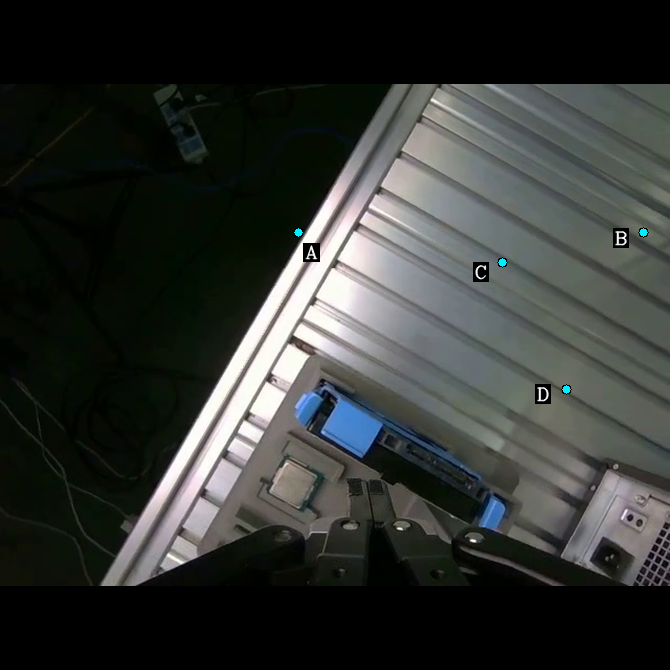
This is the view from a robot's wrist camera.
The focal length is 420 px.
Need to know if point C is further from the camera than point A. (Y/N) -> N
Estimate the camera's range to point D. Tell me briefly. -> Roughly 377 mm.
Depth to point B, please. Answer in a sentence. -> It's about 384 mm away.
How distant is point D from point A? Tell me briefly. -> About 971 mm, straight-line.
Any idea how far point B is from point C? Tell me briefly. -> Around 137 mm, point to point.
